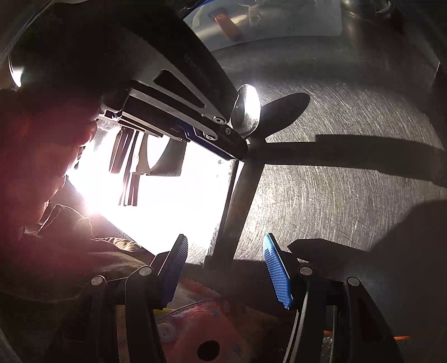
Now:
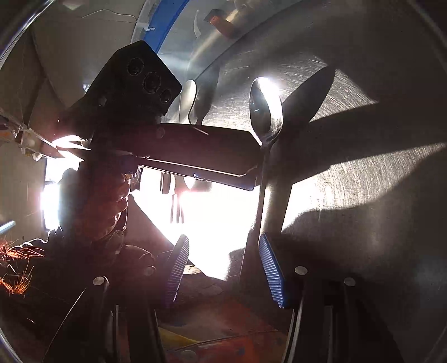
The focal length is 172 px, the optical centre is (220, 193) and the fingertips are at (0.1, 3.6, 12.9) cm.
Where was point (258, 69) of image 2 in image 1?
[245, 75]
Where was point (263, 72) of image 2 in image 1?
[249, 78]
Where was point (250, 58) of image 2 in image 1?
[243, 64]
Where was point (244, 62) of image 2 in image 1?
[235, 65]
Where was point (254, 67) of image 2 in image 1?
[242, 72]
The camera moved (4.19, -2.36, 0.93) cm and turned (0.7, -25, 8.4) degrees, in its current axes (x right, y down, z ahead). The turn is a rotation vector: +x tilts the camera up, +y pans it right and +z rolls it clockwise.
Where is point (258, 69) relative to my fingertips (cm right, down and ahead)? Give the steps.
Same point in image 1: (245, 75)
Lens distortion: too large to triangulate
Depth by eye ≈ 13.8 cm
Right of the camera ≈ 3.8 cm
Down from the camera ≈ -12.5 cm
From the fingertips = (right, down, depth) − fingertips = (3.8, -12.5, 13.8) − (0.1, 3.6, 12.9) = (3.7, -16.1, 0.9) cm
Would the fingertips close on that exact spot? no
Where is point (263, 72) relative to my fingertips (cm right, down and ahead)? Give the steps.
Same point in image 1: (249, 78)
Lens distortion: too large to triangulate
Depth by eye ≈ 13.3 cm
Right of the camera ≈ 4.1 cm
Down from the camera ≈ -11.8 cm
From the fingertips = (right, down, depth) − fingertips = (4.1, -11.8, 13.3) − (0.1, 3.6, 12.9) = (4.0, -15.4, 0.4) cm
Would the fingertips close on that exact spot? no
